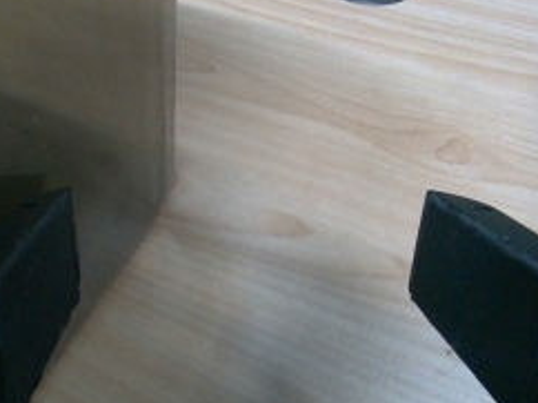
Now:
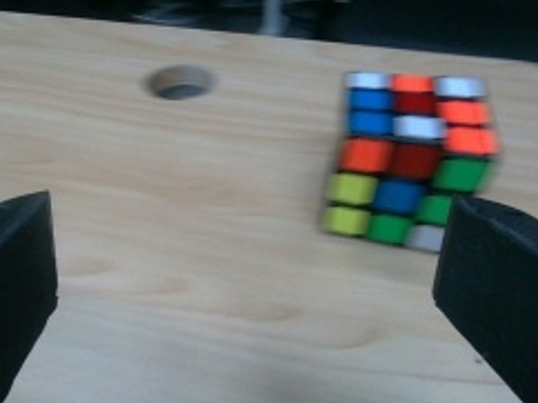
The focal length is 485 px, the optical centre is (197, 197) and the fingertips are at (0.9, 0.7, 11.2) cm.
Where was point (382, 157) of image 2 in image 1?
out of view
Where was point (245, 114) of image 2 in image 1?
[466, 34]
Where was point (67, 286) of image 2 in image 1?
[256, 249]
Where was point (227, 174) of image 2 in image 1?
[453, 118]
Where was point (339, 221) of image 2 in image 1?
out of view
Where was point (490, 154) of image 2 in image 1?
out of view
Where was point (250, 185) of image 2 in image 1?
[488, 138]
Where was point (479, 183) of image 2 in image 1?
out of view
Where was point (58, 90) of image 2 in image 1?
out of view
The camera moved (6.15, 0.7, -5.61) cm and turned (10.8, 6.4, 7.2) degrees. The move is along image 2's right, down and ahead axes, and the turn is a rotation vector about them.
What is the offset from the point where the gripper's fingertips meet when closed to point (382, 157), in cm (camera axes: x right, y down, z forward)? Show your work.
Match in image 1: out of view, so can't triangulate
Depth ≈ 18.9 cm
Right of the camera = (x - centre x) * depth / focal length = (382 - 197) * 18.9 / 485 = 7.2 cm
Down from the camera = (y - centre y) * depth / focal length = (157 - 197) * 18.9 / 485 = -1.6 cm
From the fingertips = (right, down, depth) - fingertips = (7.2, -1.6, 18.9) - (0.9, 0.7, 11.2) = (6.3, -2.3, 7.7) cm
Between the fingers? no
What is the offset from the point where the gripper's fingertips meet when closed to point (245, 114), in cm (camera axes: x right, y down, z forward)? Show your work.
Match in image 1: (466, 34)
Lens distortion: small
Corrected for the turn = (466, 34) rotated by (-10.8, -6.4, -7.2) degrees = (374, 110)
Shift in x = 374 - 245 = 129 px
Pixels from centre = 374 - 197 = 177 px
Depth = (focal length * move right - pixels from centre * move ahead) / shift = (485 * 6.15 - 177 * (-5.61)) / 129 = (2982.75 - (-992.97)) / 129 = 3975.72 / 129 = 30.8 cm
Right of the camera = (x - centre x) * depth / focal length = (245 - 197) * 30.8 / 485 = 3.0 cm
Down from the camera = (y - centre y) * depth / focal length = (114 - 197) * 30.8 / 485 = -5.3 cm
From the fingertips = (right, down, depth) - fingertips = (3.0, -5.3, 30.8) - (0.9, 0.7, 11.2) = (2.1, -6.0, 19.6) cm
Between the fingers? no
